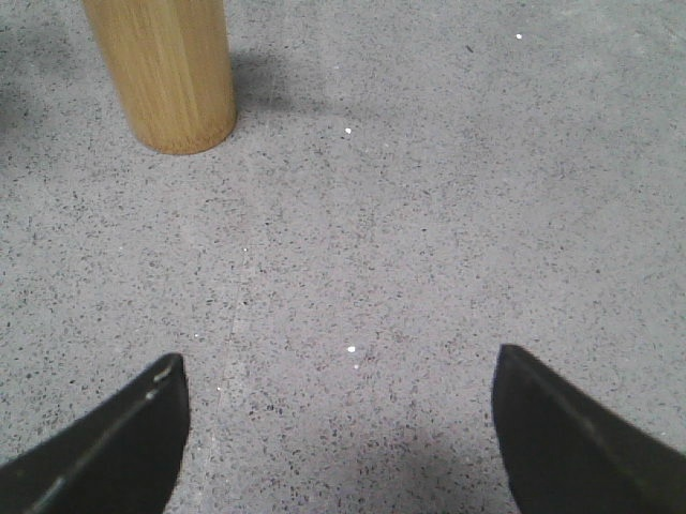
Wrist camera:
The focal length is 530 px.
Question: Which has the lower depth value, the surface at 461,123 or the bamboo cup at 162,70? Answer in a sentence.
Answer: For the surface at 461,123 versus the bamboo cup at 162,70, closer to the camera is the bamboo cup at 162,70.

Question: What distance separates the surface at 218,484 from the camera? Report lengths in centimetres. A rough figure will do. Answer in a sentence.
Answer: The range from the camera to the surface at 218,484 is 27 cm.

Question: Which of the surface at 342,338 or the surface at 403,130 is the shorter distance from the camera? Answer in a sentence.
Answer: Of the surface at 342,338 and the surface at 403,130, the shallower in depth is the surface at 342,338.

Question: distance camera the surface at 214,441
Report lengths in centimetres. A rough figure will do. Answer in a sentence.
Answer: In camera coordinates, the surface at 214,441 has a depth of 28 cm.

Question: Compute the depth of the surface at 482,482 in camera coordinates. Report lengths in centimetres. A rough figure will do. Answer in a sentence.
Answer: From where the picture was taken, the surface at 482,482 is about 28 cm away.

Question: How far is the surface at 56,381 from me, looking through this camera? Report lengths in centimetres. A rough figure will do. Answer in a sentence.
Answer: The camera sees the surface at 56,381 at a depth of 29 cm.

